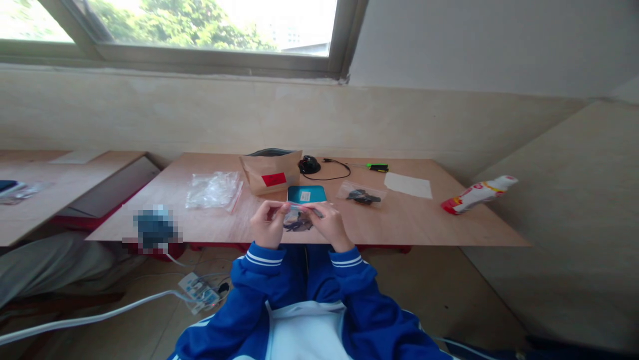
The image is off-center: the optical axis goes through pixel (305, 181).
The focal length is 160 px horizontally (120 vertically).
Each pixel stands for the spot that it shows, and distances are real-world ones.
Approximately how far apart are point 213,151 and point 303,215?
0.657 m

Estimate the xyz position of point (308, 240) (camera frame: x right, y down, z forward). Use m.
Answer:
(0.010, 0.224, 0.456)

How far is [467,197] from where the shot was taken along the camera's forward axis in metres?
0.471

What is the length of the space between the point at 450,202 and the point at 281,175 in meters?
0.563

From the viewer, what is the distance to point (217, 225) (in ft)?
1.549

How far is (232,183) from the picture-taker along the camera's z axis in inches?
22.89

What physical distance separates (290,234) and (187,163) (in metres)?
0.598

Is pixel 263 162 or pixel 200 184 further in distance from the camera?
pixel 200 184

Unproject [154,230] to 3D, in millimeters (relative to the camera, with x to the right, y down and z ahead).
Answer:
(-414, 181, 438)

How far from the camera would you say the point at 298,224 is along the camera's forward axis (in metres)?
0.384

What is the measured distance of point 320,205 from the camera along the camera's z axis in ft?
1.061

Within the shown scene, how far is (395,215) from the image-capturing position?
526 mm

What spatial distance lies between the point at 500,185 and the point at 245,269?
640 millimetres

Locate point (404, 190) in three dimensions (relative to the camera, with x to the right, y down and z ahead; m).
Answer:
(0.382, 0.048, 0.613)

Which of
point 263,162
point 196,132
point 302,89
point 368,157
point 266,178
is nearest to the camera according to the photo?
point 263,162

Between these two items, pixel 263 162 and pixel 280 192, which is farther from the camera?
pixel 280 192

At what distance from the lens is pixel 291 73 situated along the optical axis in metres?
0.499

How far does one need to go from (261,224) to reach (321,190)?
33.4 cm

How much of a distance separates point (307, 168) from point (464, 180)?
895 millimetres

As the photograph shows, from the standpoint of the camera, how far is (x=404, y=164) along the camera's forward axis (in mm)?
752

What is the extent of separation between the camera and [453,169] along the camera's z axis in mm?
823

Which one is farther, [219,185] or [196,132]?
[196,132]

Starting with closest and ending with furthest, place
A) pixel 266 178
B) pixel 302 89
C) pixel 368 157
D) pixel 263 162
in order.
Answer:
pixel 263 162
pixel 266 178
pixel 302 89
pixel 368 157
